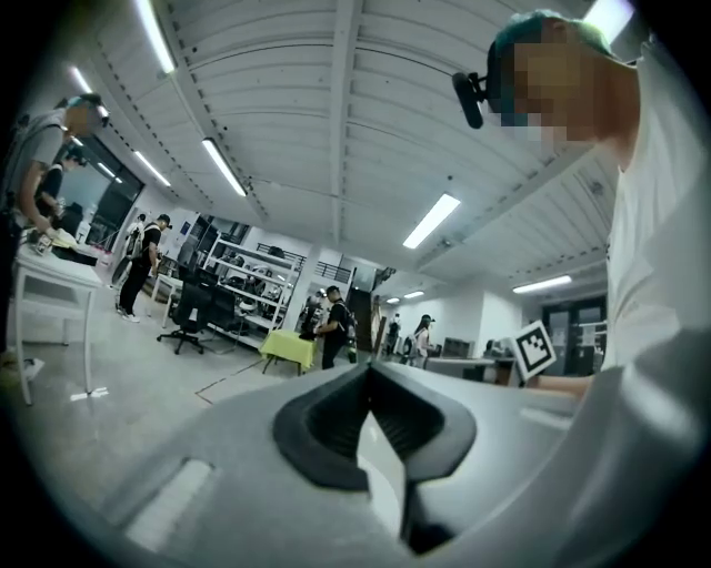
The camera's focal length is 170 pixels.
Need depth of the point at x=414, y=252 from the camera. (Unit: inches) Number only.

139.7

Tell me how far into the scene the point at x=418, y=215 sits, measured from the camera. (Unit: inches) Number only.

95.7

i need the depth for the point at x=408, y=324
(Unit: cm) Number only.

519.0

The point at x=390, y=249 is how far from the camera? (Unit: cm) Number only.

372.4

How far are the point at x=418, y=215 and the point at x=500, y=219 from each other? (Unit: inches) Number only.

46.2

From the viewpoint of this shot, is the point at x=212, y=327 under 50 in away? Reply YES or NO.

NO

